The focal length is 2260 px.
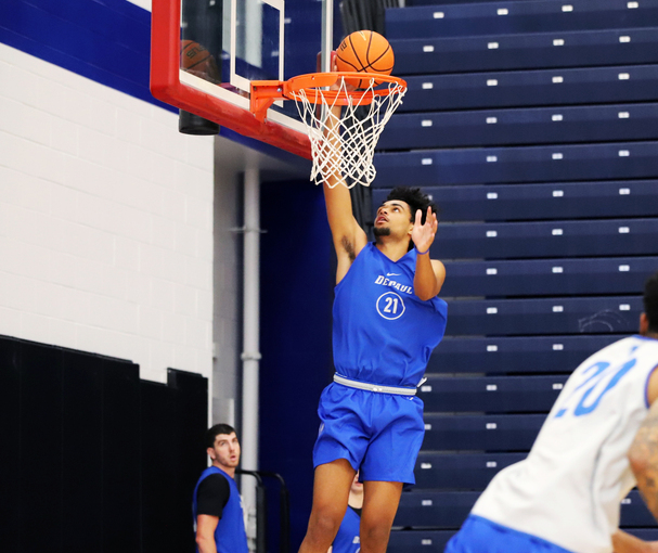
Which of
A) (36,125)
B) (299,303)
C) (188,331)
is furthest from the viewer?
(299,303)

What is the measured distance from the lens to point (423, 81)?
1961cm

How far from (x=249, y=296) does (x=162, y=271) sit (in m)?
3.30

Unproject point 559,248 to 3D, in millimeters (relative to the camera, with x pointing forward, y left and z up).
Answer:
(18636, -1907, 228)

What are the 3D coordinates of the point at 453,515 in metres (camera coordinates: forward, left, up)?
(17.50, -0.97, -1.86)

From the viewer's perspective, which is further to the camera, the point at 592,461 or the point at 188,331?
the point at 188,331

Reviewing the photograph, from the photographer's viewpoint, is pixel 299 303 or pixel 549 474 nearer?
pixel 549 474

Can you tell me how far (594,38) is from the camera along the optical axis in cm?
1956

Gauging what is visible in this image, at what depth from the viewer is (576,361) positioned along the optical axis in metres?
18.0

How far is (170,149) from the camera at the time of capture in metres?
15.5

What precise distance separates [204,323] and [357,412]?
6.17 m

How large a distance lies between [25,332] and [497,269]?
21.8ft

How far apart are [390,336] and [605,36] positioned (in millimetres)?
9824

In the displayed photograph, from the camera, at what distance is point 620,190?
737 inches

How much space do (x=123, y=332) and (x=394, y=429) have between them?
452cm

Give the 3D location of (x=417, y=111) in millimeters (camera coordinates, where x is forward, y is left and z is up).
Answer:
(19745, -777, 1446)

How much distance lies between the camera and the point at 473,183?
19190 mm

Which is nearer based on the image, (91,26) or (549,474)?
(549,474)

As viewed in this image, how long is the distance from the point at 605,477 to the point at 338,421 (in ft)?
14.2

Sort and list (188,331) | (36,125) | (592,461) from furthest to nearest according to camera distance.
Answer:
1. (188,331)
2. (36,125)
3. (592,461)

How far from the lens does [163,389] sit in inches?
586

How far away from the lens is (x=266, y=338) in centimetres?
1878

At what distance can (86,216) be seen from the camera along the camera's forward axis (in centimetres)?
1387
